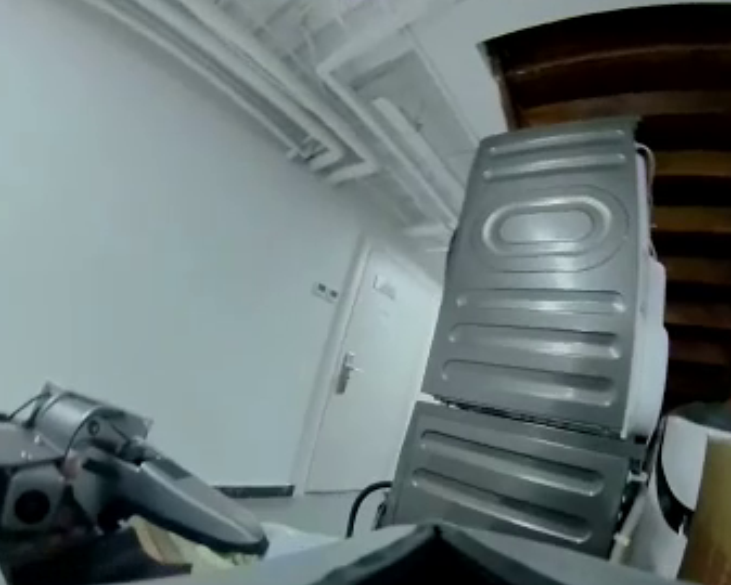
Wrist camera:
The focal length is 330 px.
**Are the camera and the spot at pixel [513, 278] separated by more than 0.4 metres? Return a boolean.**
true

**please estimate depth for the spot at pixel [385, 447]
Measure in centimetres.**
296.6 centimetres

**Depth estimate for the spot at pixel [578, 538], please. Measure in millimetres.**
418 millimetres

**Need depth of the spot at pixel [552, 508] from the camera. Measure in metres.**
0.478 metres

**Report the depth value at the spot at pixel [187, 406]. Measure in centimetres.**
180.6 centimetres

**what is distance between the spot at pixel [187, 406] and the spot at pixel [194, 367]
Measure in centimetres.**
23.3 centimetres

